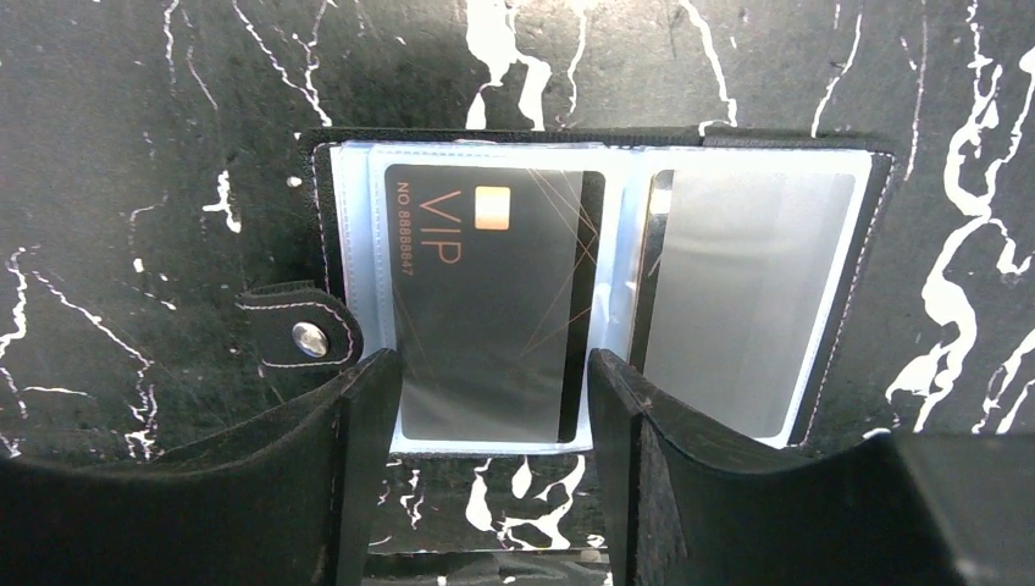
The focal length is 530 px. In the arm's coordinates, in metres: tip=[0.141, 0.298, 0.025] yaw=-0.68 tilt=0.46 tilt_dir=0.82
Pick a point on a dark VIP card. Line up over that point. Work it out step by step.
Dark VIP card: pixel (493, 228)
Going straight down, the gripper lands at: (490, 348)
Offset right in the image ≈ 0.002 m
Offset up in the image ≈ 0.036 m
Image right, in the arm's axes = (cos(yaw), sin(yaw)) = (cos(-0.68), sin(-0.68)) = (0.778, -0.629)
Image up, in the arm's axes = (-sin(yaw), cos(yaw)) = (0.629, 0.778)
Move = offset right × image right + offset up × image up = 0.002 × (0.778, -0.629) + 0.036 × (0.629, 0.778) = (0.024, 0.027) m
New position = tip + move = (0.141, 0.298) + (0.024, 0.027) = (0.165, 0.325) m
Length of the move = √(0.024² + 0.027²) = 0.036 m
Lined up before moving (within 0.02 m)? 0.036 ≥ 0.02, so no
